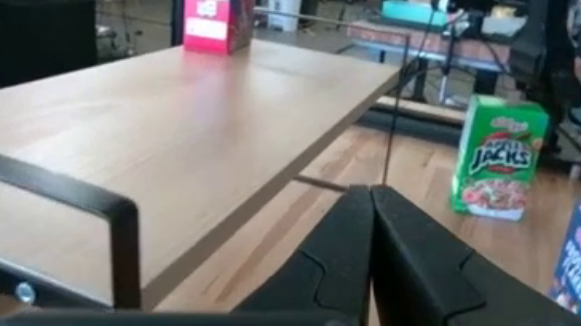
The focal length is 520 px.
The range from the camera to the point at (x=23, y=128) is 11.0 inches.
Relative to the camera, the point at (x=498, y=32) sits at a depth of 68.4 inches.
Looking through the camera, the point at (x=511, y=240) is about 19.8 inches away.
The depth of the point at (x=557, y=79) is 24.6 inches.
Relative to the camera, the point at (x=382, y=205) sits at a depth of 3.7 inches.
The estimated distance from the point at (x=382, y=205) to the point at (x=511, y=240) is 18.2 inches.
The camera sees the point at (x=465, y=170) at a depth of 20.9 inches.
The range from the camera to the point at (x=316, y=218) is 20.3 inches.
